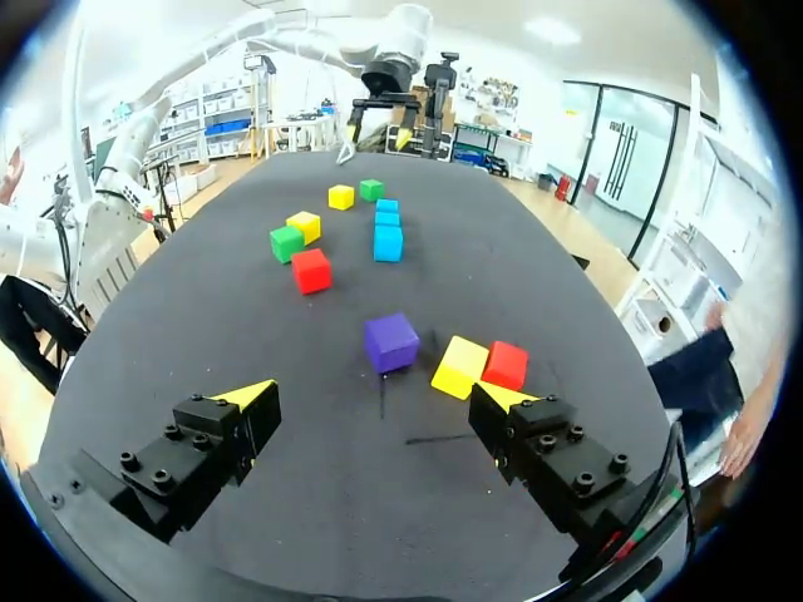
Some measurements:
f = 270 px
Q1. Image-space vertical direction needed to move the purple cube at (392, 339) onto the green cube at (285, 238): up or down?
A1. Up.

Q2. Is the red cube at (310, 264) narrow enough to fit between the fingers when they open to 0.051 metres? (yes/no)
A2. Yes.

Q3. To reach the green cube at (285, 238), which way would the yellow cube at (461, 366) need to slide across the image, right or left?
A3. Left.

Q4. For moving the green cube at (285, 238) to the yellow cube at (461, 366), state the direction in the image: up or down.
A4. Down.

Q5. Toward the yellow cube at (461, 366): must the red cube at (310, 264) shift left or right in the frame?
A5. Right.

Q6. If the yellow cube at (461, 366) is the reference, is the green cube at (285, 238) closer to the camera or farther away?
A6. Farther.

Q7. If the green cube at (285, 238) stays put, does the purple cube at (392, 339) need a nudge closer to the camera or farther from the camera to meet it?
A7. Farther.

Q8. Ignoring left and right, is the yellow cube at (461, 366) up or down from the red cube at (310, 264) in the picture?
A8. Down.

